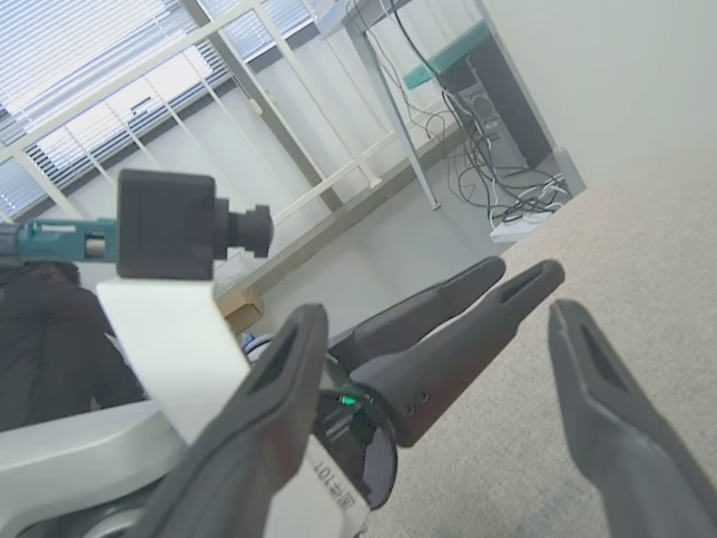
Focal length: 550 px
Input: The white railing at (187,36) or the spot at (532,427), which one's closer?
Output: the spot at (532,427)
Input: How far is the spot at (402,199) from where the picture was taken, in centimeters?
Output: 269.3 cm
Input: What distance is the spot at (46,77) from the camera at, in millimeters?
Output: 2313 mm
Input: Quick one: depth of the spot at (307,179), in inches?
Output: 105.1 in
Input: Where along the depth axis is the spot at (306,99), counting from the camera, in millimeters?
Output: 2576 mm
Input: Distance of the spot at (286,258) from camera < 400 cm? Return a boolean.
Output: true
